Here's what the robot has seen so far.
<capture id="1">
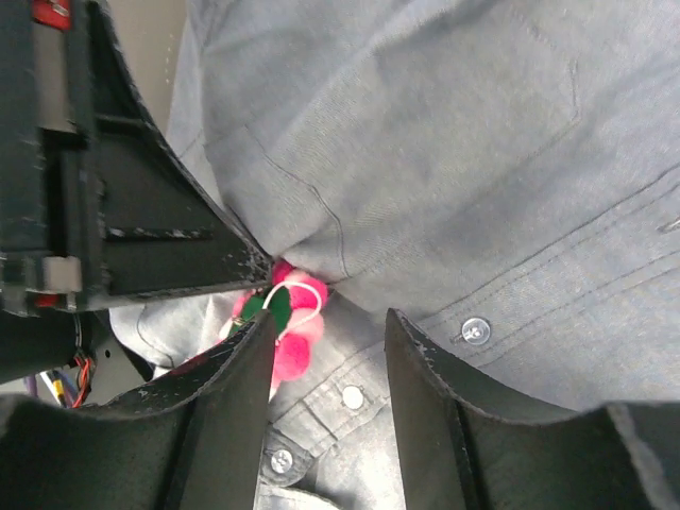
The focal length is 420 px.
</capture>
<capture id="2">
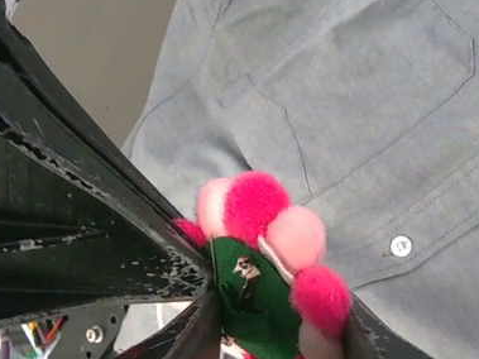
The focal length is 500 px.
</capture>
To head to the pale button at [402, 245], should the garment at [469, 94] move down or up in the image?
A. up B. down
B
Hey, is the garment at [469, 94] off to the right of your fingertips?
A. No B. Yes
B
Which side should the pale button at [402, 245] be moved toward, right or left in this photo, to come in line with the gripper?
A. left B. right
A
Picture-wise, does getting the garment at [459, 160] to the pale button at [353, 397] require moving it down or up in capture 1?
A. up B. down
B
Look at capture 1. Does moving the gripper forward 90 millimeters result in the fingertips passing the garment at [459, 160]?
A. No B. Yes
B
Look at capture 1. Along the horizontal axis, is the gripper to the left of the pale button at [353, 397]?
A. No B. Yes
B
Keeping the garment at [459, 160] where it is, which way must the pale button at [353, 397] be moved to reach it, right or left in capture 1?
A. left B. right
B
